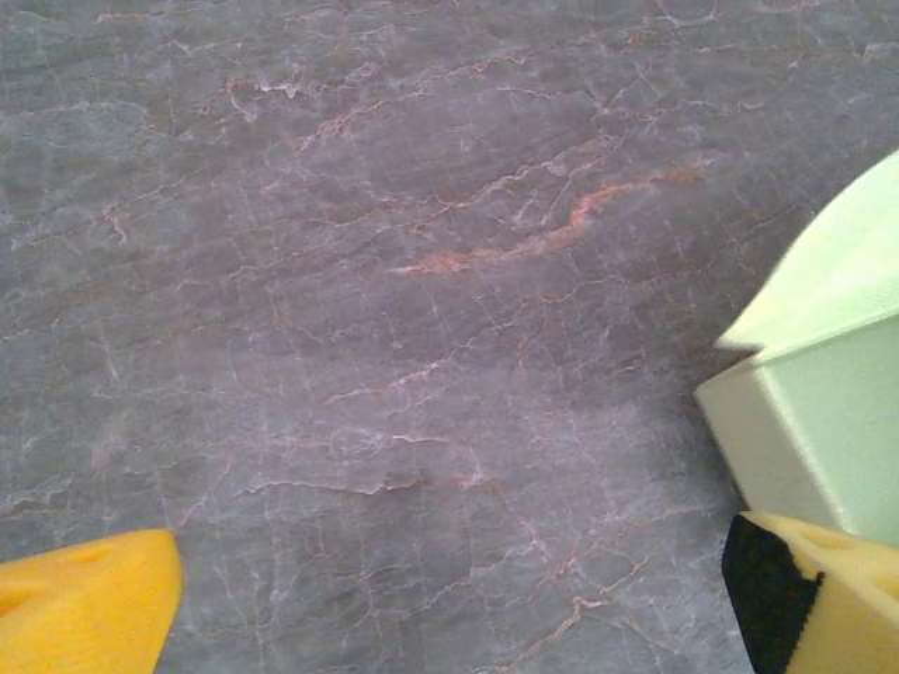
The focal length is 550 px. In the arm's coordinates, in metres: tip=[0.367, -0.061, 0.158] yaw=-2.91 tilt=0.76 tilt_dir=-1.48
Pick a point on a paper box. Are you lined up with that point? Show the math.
Paper box: at (832, 382)
Spot straight below the gripper: (410, 524)
Error right in the image ≈ 0.197 m
Error up in the image ≈ 0.061 m
Image right, in the arm's axes = (cos(yaw), sin(yaw)) = (cos(-2.91), sin(-2.91)) = (-0.973, -0.230)
Image up, in the arm's axes = (-sin(yaw), cos(yaw)) = (0.230, -0.973)
Move = error right × image right + error up × image up = 0.197 × (-0.973, -0.230) + 0.061 × (0.230, -0.973) = (-0.178, -0.105) m
New position = tip + move = (0.367, -0.061) + (-0.178, -0.105) = (0.189, -0.166) m
Length of the move = √((-0.178)² + (-0.105)²) = 0.207 m
Lined up (within 0.02 m)? 0.207 ≥ 0.02, so no
